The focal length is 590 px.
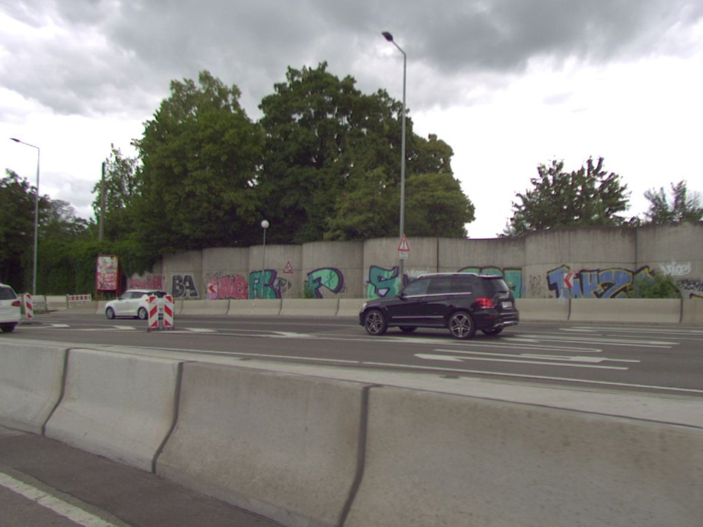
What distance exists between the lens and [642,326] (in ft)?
56.9

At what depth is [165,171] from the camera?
38757 millimetres

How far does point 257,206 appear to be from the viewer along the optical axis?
39215 mm

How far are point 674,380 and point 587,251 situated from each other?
17490mm

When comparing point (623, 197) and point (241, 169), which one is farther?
point (241, 169)

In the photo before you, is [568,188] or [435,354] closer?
[435,354]

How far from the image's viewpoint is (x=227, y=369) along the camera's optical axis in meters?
10.6

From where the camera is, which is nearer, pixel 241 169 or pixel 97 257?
pixel 241 169

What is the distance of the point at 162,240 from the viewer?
41.3 metres

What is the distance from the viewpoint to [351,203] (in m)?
34.6

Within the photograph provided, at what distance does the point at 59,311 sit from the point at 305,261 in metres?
16.9

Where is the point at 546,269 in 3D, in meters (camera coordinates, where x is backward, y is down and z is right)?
(-25.90, 0.26, 8.55)

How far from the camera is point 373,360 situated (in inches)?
442

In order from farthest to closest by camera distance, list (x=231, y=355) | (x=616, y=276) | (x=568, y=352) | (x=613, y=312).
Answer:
(x=616, y=276) > (x=613, y=312) > (x=231, y=355) > (x=568, y=352)

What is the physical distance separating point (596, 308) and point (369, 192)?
15.1 metres

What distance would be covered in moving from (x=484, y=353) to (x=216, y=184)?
95.9 ft

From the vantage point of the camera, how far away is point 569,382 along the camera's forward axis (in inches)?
325

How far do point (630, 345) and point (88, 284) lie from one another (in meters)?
44.2

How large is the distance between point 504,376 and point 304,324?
48.4 feet

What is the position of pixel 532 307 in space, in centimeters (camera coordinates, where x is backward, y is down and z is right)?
(-1361, 99, 418)

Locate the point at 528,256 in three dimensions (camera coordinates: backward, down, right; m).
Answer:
(-27.16, -0.31, 8.14)

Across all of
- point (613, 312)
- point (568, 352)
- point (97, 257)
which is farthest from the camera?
point (97, 257)

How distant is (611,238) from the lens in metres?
24.6
